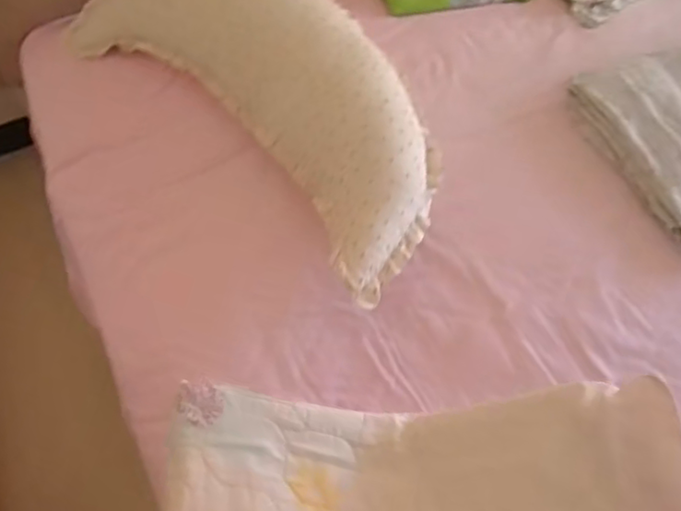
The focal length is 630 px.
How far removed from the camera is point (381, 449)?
58.9 cm

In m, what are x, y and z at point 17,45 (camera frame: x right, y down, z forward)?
(-0.638, -0.414, 1.222)

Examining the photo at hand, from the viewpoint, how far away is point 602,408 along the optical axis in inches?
20.79

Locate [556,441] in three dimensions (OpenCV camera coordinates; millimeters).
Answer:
(181, 157, 534)

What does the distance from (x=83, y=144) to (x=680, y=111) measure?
997mm

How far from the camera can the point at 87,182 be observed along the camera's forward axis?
1.034 m

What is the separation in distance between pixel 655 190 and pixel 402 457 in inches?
26.34

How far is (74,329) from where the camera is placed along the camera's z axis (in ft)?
5.324

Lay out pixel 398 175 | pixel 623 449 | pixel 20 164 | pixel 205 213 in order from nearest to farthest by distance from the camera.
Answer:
pixel 623 449, pixel 398 175, pixel 205 213, pixel 20 164

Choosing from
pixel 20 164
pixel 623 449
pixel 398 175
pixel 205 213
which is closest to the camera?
pixel 623 449

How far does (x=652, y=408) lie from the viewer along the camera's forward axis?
0.510 meters

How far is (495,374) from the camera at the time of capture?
89.9 centimetres

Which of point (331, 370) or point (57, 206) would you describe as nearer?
point (331, 370)

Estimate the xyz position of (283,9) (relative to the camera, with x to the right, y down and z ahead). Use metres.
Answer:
(-0.095, -0.401, 1.030)

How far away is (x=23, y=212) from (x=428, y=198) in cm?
113.3

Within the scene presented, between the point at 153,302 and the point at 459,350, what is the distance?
458 millimetres

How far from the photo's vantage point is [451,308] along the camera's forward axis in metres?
0.941

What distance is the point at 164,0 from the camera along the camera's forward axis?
115.0 cm

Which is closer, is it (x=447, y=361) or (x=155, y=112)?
(x=447, y=361)

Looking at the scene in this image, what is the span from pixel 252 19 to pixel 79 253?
0.484 metres

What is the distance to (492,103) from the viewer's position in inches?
43.47

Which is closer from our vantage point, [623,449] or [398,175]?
[623,449]

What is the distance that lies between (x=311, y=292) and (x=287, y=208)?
15.1cm
